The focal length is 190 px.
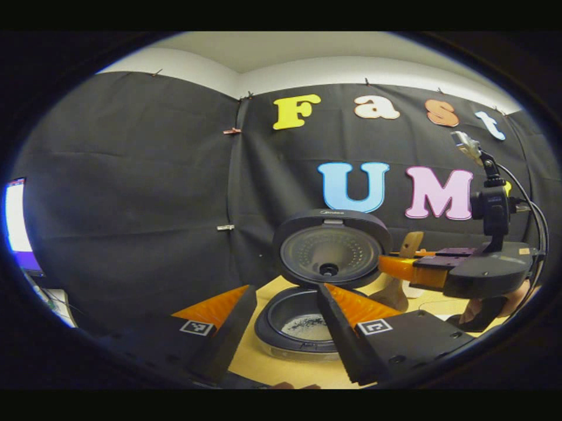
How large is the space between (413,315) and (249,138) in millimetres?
1163

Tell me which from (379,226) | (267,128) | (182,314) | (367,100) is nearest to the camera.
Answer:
(182,314)

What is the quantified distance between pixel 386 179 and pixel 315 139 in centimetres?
42.1

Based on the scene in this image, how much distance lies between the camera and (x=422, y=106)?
0.582 metres

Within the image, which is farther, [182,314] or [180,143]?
[180,143]

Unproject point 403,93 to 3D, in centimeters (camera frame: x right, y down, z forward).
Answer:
(61.9, -68.8, 61.9)

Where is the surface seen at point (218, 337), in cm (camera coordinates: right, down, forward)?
(-3.1, 6.9, 6.7)

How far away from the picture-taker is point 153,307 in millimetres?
657

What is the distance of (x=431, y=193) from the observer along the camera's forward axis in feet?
2.177

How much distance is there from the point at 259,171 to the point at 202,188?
33.7cm

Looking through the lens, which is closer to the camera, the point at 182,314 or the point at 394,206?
the point at 182,314

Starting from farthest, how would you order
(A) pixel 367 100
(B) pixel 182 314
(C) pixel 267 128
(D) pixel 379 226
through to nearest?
(C) pixel 267 128, (A) pixel 367 100, (D) pixel 379 226, (B) pixel 182 314

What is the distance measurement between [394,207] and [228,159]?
97.5 centimetres

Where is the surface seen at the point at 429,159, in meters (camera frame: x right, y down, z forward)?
(0.691, -0.273, 0.640)

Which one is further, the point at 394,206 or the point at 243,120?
the point at 243,120

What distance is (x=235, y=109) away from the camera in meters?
1.079

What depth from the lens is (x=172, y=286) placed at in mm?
781

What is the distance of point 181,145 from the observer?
81.7 centimetres

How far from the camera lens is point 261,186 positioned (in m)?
1.041

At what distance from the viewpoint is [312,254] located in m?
0.387

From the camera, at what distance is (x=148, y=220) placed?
0.705m

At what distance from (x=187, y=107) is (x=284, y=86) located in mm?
621

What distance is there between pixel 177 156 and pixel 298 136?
25.30 inches
